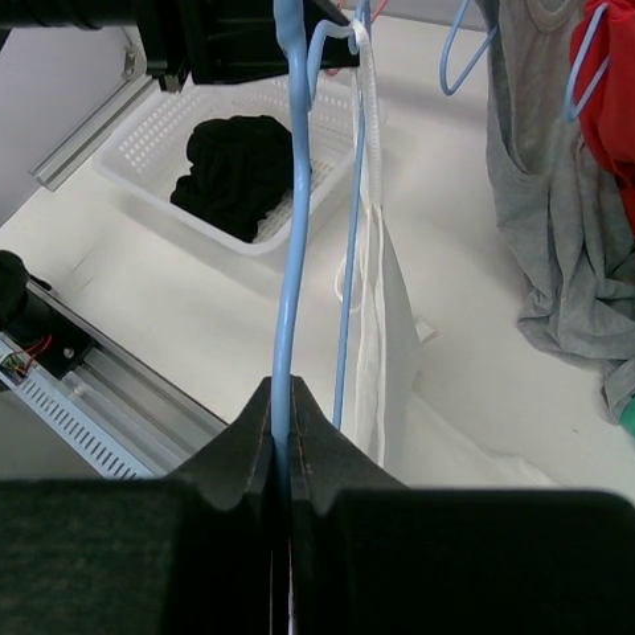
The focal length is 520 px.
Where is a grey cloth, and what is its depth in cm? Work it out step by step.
Position in the image: (589, 310)
Opposite edges: (497, 221), (617, 191)
Size in pixels = sqrt((617 - 497)^2 + (221 - 191)^2) = 124 px
Real size: about 12.1 cm
Distance = focal length * real size / size in pixels = 520 * 12.1 / 124 = 50.7 cm
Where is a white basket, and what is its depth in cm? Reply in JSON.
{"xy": [144, 155], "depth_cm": 76.6}
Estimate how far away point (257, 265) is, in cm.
68.3
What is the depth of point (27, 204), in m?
0.878
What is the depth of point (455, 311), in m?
0.580
